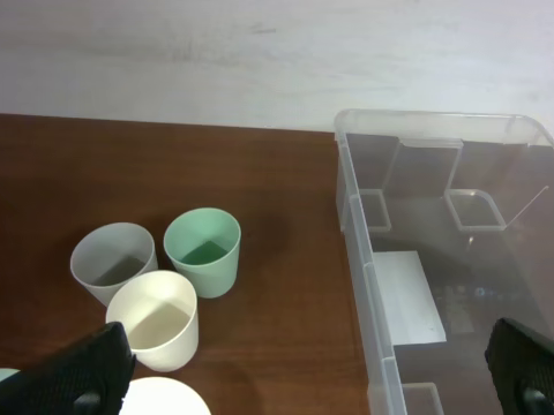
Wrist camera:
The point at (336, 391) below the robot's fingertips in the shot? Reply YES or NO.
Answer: YES.
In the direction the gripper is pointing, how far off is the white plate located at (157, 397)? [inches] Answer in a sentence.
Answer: Depth-wise, along the approach, the white plate located at (157, 397) lies in front of the fingers by 5.8 inches.
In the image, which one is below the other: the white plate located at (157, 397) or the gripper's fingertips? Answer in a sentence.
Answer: The white plate located at (157, 397) appears below the gripper's fingertips in the image.
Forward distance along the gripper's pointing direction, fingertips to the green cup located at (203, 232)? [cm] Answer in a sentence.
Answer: In the pointing direction, the distance still to close between the jaws and the green cup located at (203, 232) is 30.0 centimetres.
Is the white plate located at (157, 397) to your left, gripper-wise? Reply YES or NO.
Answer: YES
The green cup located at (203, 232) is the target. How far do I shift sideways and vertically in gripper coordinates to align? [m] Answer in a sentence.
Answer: Aligning the claw with the green cup located at (203, 232) in gripper coordinates takes 0.125 metres left and 0.140 metres down.
